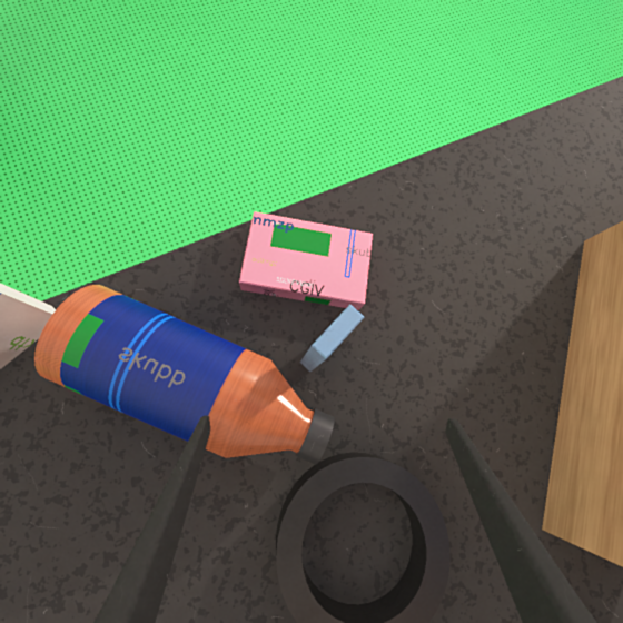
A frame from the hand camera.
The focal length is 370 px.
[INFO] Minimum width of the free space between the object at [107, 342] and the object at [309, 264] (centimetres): 4.3 cm
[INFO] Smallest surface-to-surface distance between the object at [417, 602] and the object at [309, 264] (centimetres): 10.2 cm
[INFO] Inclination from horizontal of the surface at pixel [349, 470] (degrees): 0°
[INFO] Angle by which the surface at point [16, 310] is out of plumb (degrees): 0°
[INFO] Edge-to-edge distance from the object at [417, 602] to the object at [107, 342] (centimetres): 0.7 cm
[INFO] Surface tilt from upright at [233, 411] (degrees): 82°
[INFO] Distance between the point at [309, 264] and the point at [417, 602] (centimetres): 21.9 cm
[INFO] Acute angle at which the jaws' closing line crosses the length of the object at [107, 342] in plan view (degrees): 22°
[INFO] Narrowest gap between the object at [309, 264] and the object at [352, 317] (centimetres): 2.0 cm
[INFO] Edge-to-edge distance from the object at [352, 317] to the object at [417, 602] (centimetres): 5.9 cm
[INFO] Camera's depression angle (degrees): 75°
